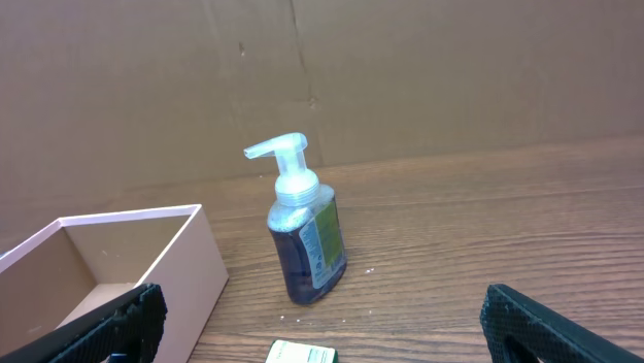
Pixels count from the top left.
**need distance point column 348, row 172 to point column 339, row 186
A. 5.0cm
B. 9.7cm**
A

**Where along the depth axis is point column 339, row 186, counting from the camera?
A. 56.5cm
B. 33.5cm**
A

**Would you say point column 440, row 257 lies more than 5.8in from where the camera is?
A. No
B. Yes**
B

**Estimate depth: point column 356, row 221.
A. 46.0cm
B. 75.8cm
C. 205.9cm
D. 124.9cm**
A

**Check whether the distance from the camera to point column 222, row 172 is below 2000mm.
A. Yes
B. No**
A

